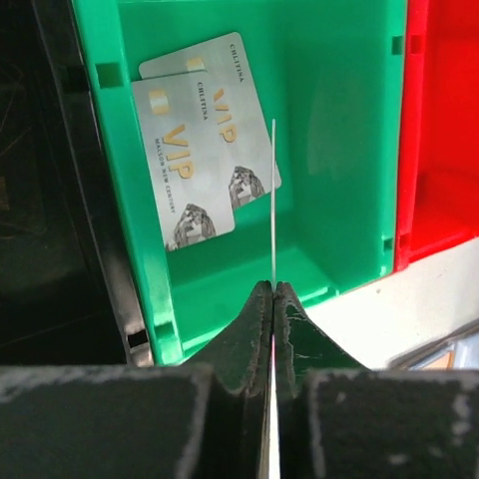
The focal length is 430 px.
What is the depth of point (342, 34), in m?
0.18
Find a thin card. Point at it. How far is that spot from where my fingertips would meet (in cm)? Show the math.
Where the fingertips would meet: pixel (274, 292), depth ≈ 14.9 cm
Thin card: pixel (184, 149), depth ≈ 21.7 cm
Forward = object depth - fingertip depth = 21.7 - 14.9 = 6.8 cm
Right of the fingertips ≈ -4.6 cm
Down from the fingertips ≈ -6.4 cm
Straight-line distance = √(forward² + right² + down²) = √(6.8² + (-4.6)² + (-6.4)²) = 10.4 cm
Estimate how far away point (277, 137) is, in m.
0.24
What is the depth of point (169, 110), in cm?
20.7
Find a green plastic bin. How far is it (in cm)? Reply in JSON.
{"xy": [321, 44], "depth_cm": 19.9}
